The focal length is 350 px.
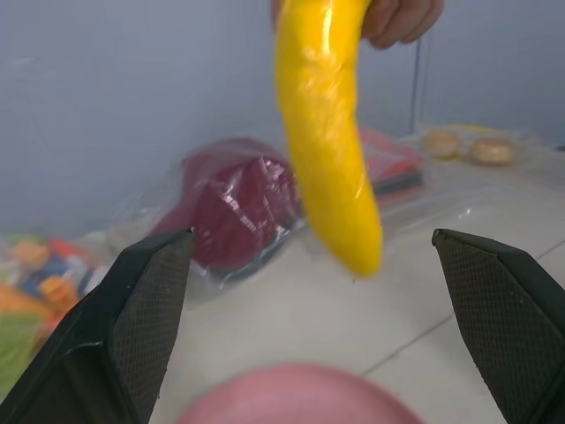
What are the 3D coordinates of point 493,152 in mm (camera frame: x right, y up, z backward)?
(371, 107, -611)

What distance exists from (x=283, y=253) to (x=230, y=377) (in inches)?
7.14

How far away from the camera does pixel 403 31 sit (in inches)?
7.78

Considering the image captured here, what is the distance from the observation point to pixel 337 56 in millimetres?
135

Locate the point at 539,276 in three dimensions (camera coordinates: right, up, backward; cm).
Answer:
(5.2, -1.3, -7.0)

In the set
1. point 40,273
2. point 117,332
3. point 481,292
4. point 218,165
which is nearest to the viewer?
point 117,332

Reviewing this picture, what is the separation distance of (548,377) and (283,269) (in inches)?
13.90

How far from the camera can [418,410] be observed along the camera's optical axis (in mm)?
248

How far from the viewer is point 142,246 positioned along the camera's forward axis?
81 mm

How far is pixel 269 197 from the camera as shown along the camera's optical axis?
0.454m

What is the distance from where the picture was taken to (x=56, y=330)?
0.060 m

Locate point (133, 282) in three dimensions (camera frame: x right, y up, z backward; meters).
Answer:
(-0.028, -0.013, -0.066)

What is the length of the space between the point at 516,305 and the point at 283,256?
36.7 centimetres

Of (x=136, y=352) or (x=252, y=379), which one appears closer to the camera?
(x=136, y=352)

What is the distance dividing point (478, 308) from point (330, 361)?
0.230 meters

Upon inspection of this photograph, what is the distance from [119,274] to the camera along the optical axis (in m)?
0.070

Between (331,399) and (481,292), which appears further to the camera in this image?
(331,399)

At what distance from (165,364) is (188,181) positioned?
1.408 ft

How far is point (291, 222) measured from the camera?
46.5 centimetres

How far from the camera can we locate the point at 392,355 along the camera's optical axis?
29.0cm

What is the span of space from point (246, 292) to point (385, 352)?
156mm

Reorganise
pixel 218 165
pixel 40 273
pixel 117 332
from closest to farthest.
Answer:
pixel 117 332
pixel 40 273
pixel 218 165

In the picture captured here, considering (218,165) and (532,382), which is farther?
(218,165)
